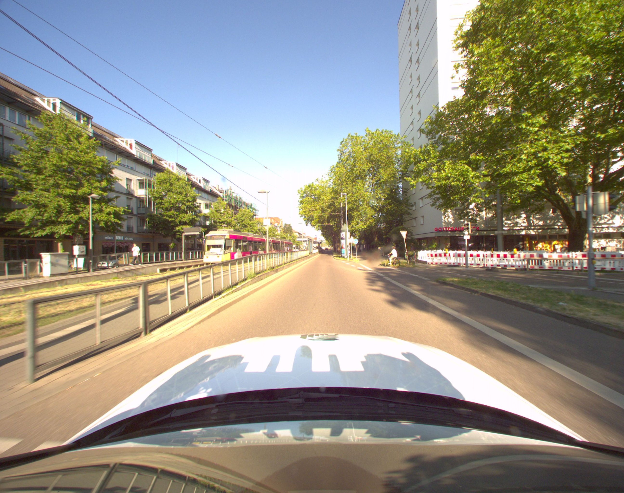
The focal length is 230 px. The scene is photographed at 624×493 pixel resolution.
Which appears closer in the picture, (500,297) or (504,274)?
(500,297)

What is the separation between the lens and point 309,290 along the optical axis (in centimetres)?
916

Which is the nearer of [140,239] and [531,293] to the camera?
[531,293]

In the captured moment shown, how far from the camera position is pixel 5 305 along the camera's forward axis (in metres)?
7.41

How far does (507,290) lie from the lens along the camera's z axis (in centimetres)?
742

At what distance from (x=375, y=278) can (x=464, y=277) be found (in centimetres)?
467

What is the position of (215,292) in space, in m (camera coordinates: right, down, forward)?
(-2.96, 1.35, 6.83)

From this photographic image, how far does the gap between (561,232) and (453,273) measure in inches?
965

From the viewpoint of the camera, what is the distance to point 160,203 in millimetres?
33713

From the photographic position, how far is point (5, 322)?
5.43 metres

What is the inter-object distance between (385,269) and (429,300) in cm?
1134

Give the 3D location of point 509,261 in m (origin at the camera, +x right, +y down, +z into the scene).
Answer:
(14.62, 1.23, 17.69)

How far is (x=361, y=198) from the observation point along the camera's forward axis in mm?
34877

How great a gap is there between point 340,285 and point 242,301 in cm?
453

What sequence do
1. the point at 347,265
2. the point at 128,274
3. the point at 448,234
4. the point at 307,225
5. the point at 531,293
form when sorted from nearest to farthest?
the point at 531,293 → the point at 128,274 → the point at 347,265 → the point at 448,234 → the point at 307,225

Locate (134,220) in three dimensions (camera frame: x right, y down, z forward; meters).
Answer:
(-26.96, -3.57, 34.53)

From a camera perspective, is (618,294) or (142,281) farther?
(142,281)

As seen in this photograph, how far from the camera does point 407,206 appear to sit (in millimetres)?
37302

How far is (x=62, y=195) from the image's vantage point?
18890 millimetres

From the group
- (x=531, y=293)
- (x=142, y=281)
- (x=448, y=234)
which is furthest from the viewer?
(x=448, y=234)

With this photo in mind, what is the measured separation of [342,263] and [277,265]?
1301 cm

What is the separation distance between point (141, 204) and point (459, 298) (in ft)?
144

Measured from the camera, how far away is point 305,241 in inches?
1422
